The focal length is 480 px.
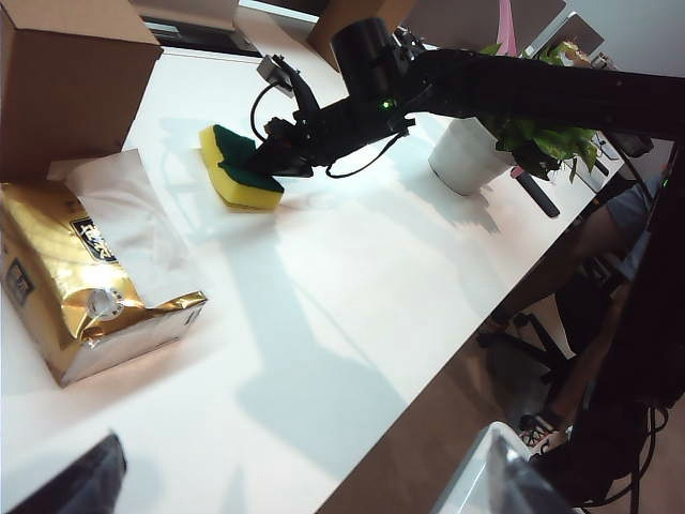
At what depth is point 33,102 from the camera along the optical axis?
0.304 meters

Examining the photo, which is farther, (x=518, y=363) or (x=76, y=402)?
(x=518, y=363)

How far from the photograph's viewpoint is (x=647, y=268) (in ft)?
1.362

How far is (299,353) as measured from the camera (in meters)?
0.469

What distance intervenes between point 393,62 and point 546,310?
101.60 inches

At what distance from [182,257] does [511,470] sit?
350 millimetres

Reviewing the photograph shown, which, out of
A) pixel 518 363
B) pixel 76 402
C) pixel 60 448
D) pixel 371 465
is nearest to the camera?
pixel 60 448

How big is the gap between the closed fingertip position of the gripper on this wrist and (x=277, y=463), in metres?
0.322

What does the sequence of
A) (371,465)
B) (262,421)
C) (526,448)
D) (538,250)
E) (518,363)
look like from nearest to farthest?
(262,421), (526,448), (538,250), (371,465), (518,363)

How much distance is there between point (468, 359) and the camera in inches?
82.92

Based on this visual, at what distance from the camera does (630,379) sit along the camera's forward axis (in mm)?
447

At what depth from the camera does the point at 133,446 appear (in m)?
0.333

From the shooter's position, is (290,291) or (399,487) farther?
(399,487)

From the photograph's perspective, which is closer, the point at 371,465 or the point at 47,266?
the point at 47,266

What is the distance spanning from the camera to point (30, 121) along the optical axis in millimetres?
313

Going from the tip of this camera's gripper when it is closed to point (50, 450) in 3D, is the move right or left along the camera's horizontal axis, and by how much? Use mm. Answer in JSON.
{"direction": "left", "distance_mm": 178}

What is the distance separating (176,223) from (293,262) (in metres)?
0.133

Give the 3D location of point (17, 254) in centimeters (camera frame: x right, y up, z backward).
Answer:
(-21.9, 0.3, -31.9)

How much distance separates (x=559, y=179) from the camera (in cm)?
154.2

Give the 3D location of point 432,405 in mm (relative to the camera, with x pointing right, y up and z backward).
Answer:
(298, -539, -1786)

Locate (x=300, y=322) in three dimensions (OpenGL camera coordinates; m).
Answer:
(-0.053, -0.066, -0.496)

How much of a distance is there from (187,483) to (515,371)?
2.153 m

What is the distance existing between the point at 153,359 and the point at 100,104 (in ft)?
0.626

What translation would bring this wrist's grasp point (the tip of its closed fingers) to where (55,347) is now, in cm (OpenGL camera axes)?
(-18.1, -1.9, -21.8)

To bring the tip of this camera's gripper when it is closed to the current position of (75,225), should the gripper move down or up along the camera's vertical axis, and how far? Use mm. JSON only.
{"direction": "up", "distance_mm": 61}

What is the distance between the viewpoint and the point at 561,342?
103.76 inches

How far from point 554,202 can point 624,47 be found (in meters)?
2.362
